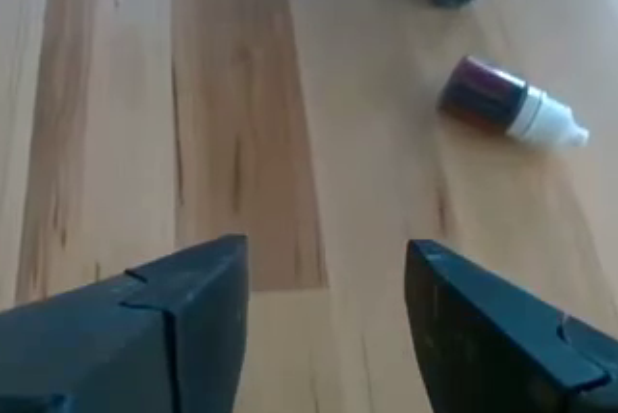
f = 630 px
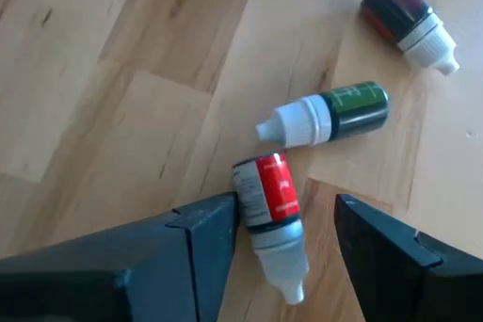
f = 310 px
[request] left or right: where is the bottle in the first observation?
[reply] Right
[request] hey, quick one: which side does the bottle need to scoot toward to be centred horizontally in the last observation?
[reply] Left
